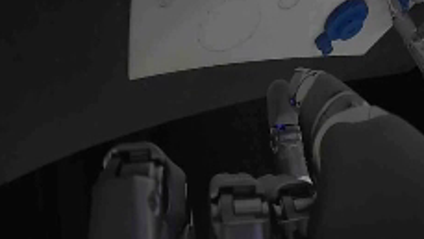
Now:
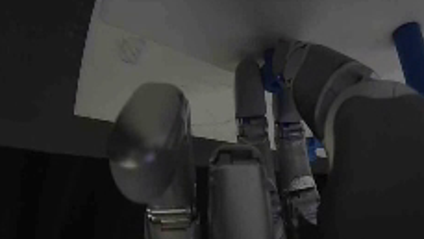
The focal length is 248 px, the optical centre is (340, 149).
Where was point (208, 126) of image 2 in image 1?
[234, 49]
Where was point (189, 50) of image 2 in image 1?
out of view
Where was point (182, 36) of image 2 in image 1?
out of view
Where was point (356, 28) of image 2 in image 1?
out of view
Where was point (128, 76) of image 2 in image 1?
[166, 20]
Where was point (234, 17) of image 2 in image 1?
out of view
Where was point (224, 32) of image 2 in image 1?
out of view
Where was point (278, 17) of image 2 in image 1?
out of view
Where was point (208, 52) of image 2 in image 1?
out of view
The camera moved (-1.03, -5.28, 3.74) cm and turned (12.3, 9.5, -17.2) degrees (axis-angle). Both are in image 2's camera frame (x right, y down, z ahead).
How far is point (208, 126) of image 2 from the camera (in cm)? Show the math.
Match in image 1: (234, 49)
Lens distortion: too large to triangulate
Depth ≈ 19.7 cm
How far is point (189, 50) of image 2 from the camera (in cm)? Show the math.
Match in image 1: out of view, so can't triangulate
Depth ≈ 9.7 cm
